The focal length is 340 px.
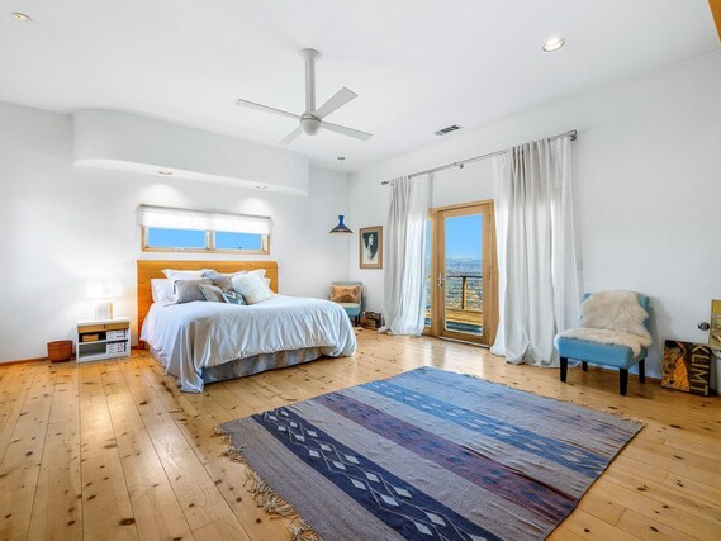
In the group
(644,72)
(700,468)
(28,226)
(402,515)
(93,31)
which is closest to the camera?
(402,515)

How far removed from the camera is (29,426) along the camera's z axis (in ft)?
8.36

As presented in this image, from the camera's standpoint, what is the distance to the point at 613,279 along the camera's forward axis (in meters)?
3.58

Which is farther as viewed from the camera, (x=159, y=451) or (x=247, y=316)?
(x=247, y=316)

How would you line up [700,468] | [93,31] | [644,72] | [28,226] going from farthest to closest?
[28,226] > [644,72] > [93,31] > [700,468]

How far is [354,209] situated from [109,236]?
4084mm

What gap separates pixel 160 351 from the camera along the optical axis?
3954 mm

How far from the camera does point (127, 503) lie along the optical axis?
1.71 meters

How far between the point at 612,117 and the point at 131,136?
5.59 metres

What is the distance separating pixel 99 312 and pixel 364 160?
464 centimetres

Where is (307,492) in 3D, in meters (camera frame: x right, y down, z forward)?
(-0.28, 1.16, 1.78)

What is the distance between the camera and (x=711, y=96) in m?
3.01

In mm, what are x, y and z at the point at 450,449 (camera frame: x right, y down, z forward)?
(579, 1149, 2181)

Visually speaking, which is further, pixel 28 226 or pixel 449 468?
pixel 28 226

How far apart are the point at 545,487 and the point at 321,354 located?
299 centimetres

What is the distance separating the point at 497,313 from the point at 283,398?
120 inches

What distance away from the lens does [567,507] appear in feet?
5.40

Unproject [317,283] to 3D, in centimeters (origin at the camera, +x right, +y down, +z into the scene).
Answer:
(-84, 25, 670)

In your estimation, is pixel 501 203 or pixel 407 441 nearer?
pixel 407 441

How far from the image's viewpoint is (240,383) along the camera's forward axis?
347cm

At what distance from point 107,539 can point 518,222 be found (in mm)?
4442

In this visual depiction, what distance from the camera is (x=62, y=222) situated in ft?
14.4

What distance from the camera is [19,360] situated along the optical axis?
4.16 metres
